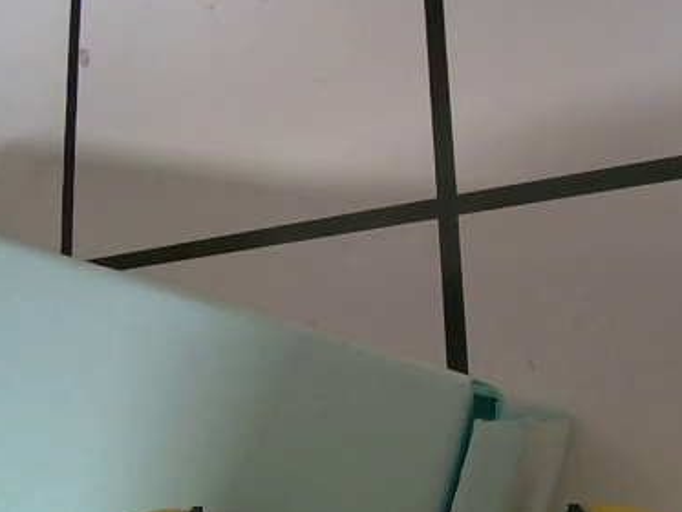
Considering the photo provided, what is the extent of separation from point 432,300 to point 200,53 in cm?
8.4

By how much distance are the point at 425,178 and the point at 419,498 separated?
7.0cm

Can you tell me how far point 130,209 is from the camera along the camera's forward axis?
17.3 cm

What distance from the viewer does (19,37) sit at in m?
0.20

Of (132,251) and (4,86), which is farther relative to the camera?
(4,86)

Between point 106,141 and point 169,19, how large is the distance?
0.03 metres

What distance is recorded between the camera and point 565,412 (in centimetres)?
11.8

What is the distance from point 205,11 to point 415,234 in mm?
79

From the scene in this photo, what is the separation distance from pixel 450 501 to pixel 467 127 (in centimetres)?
7.6

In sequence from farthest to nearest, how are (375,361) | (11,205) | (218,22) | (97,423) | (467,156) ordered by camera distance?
(11,205), (218,22), (467,156), (97,423), (375,361)

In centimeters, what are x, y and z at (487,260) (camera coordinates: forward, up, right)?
(12.9, -0.1, 2.6)

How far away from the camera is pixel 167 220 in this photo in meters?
0.17

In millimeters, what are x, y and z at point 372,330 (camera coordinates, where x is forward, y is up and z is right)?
(138, -14, 6)

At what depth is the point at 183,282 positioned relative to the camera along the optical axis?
16.2 cm

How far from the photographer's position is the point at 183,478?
102 mm

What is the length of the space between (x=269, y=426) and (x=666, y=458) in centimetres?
6.3

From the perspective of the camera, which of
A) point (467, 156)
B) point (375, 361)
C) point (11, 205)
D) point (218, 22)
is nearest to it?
point (375, 361)

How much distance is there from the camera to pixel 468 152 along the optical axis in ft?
0.44

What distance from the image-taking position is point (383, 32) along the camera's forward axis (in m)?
0.15

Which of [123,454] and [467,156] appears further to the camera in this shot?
[467,156]

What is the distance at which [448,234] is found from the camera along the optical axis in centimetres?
13.4

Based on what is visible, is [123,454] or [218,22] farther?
[218,22]

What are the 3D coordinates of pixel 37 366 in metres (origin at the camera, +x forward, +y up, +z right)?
(0.123, -0.019, -0.051)
